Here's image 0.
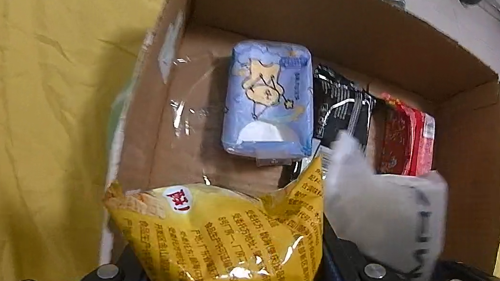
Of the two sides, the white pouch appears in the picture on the right.
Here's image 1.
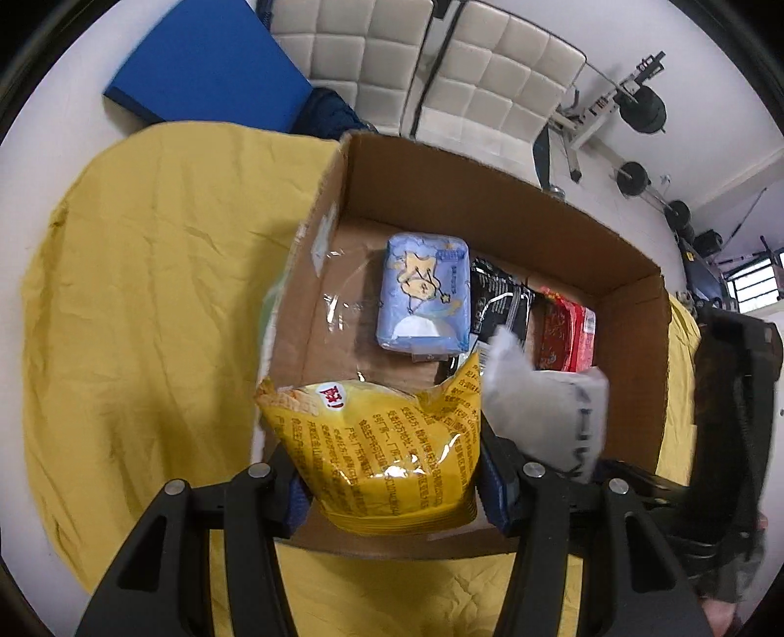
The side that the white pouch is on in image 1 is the right.
